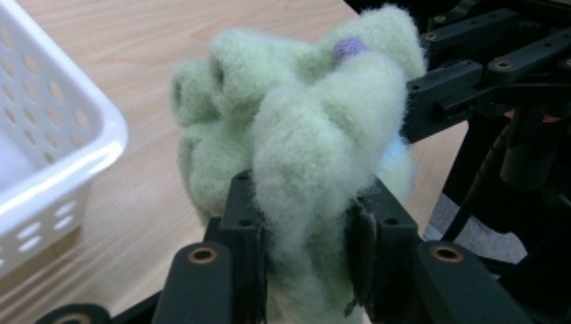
Between the cloth at 296,129 and the surface at 68,104, the distance is 110 millimeters.
Between the surface at 380,232 and the surface at 4,142, the distance is 200 millimeters.
Between the surface at 152,167 and the surface at 33,265, the distance is 80 millimeters.
Between the surface at 106,293 and the surface at 10,45, the distance is 114 millimeters.
Seen from the camera, the surface at 33,265 lies at a depth of 158 millimeters.
The range from the camera to the cloth at 296,129 is 66 millimeters.
